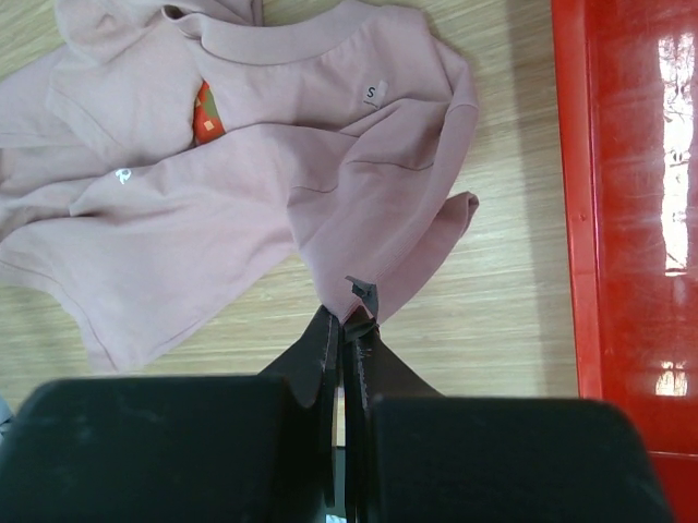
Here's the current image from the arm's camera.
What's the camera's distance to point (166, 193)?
37.3 cm
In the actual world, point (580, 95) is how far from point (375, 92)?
13.1 cm
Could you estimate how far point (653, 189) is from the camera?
26.5 cm
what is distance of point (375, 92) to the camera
28.5 cm
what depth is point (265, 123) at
31.0 cm
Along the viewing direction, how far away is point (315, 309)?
39.7 cm
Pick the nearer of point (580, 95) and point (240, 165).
point (580, 95)
